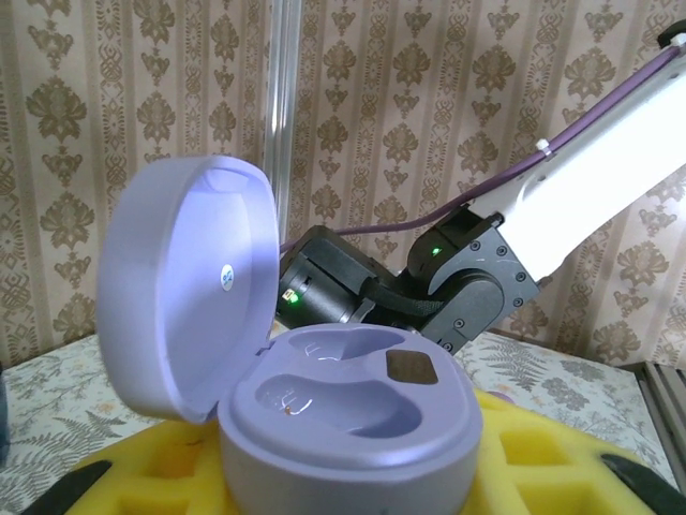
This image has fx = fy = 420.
Input: which one is more distant the smooth lilac charging case at (354, 418) or the spot at (468, 18)
Output: spot at (468, 18)
Input: How far away does the spot at (181, 376) sit from the point where this was shot? Measure in cm.
Output: 6.3
Input: Can you see whether the spot at (568, 221) or the spot at (289, 384) is farther from the camera?
Output: spot at (568, 221)
